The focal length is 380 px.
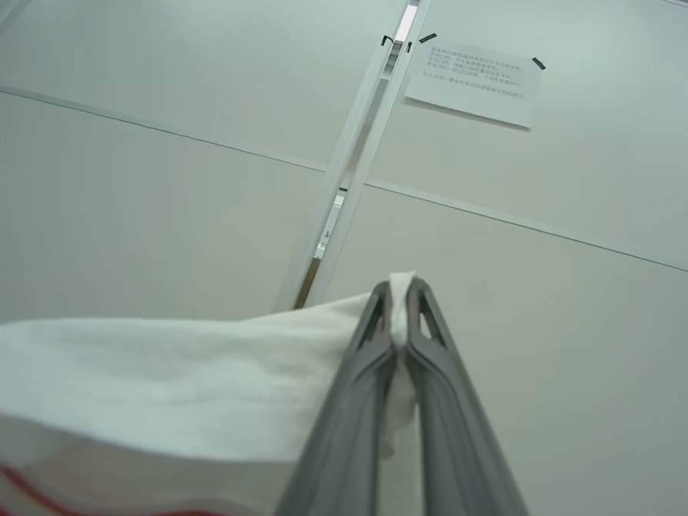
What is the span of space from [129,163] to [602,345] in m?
1.05

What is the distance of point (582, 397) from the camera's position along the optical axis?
66.9 centimetres

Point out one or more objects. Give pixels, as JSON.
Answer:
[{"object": "garment", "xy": [127, 377]}]

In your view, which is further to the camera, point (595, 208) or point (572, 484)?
point (595, 208)

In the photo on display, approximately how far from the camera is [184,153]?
0.86m

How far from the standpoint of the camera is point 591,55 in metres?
0.78

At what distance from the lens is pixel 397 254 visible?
0.77 m

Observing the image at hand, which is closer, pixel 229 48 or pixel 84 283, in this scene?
pixel 84 283

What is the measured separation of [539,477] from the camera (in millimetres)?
606

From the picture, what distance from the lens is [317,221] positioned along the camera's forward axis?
801 millimetres

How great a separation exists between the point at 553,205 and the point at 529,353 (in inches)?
13.38

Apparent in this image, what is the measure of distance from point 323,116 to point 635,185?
2.281 feet

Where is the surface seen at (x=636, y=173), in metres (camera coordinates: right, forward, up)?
(0.619, 0.733, 0.180)

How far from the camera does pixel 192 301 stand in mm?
753

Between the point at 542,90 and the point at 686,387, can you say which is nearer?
the point at 686,387

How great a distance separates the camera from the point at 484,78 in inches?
32.01

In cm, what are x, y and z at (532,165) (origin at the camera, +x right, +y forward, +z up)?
(43.3, 82.9, 21.2)

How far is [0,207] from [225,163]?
455mm
